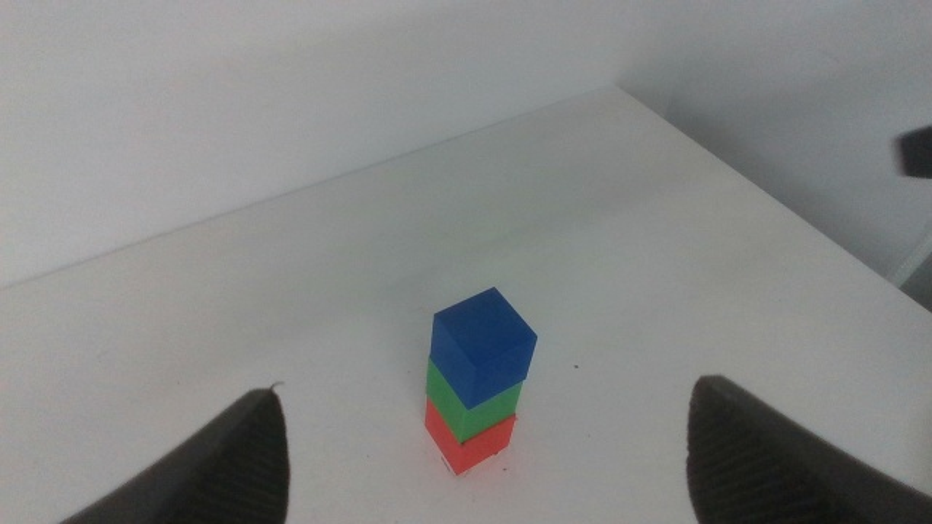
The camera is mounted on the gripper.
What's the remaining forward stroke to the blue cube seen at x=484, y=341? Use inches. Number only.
10.7
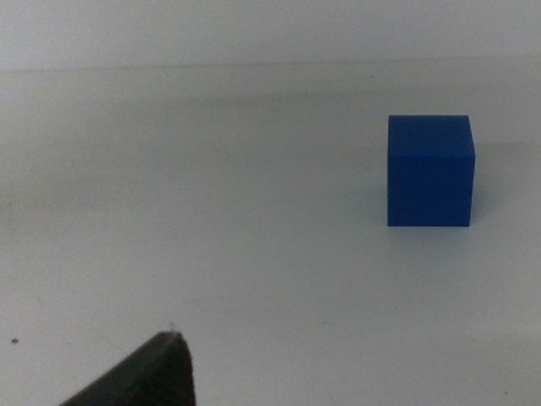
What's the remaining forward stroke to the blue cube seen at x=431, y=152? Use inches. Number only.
10.1
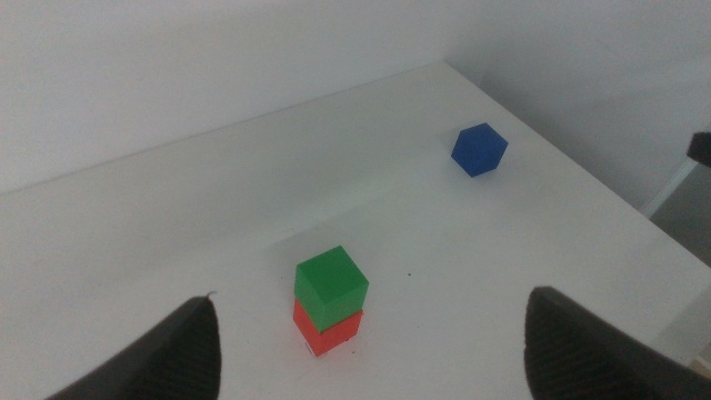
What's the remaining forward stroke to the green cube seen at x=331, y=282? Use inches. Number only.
11.5
